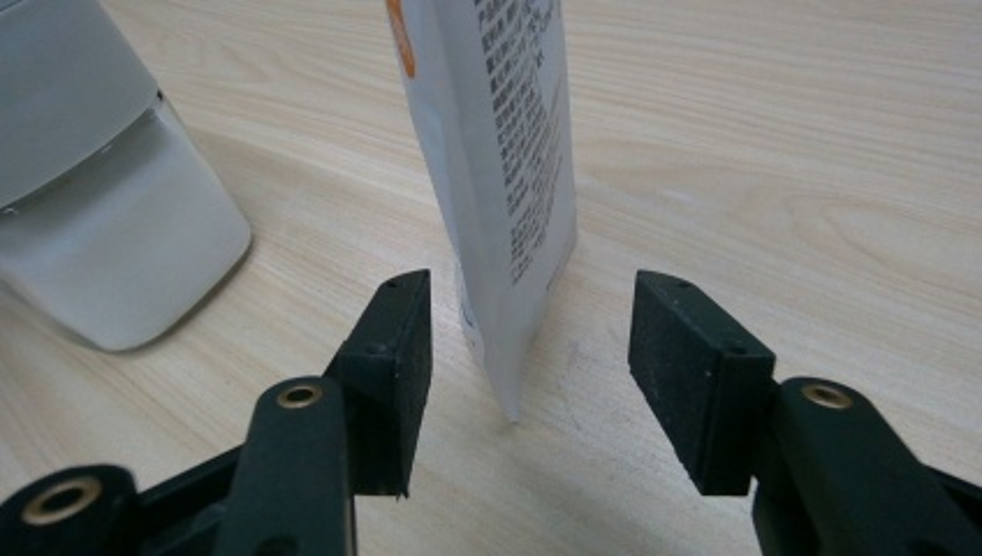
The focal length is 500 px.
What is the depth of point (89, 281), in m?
0.15
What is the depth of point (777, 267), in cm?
17.1
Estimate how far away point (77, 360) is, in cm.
17.7
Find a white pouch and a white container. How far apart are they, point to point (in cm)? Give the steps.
White pouch: pixel (482, 47), depth ≈ 7.8 cm
White container: pixel (123, 225), depth ≈ 15.4 cm
Gap across the image ≈ 11.3 cm
Depth gap = 15.4 − 7.8 = 7.6 cm
Total distance = √(gap across the image² + depth gap²) = √(11.3² + 7.6²) = 13.6 cm
